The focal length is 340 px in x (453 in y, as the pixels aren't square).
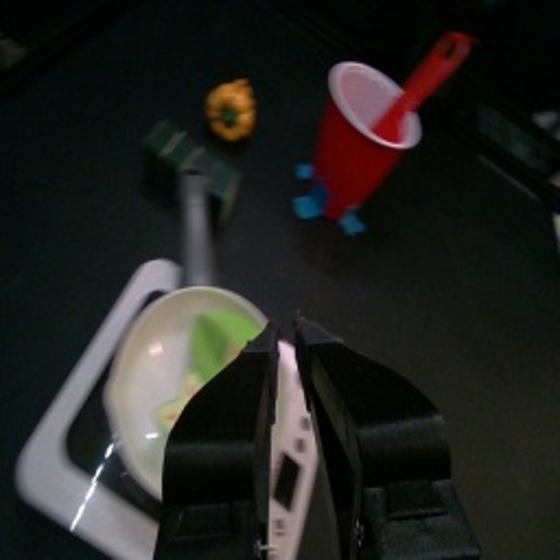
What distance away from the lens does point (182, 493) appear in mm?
69

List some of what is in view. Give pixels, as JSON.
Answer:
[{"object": "pan", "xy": [182, 368]}]

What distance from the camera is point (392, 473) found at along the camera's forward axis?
7.1 cm

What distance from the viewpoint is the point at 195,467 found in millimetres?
70

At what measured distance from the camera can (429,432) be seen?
72 mm
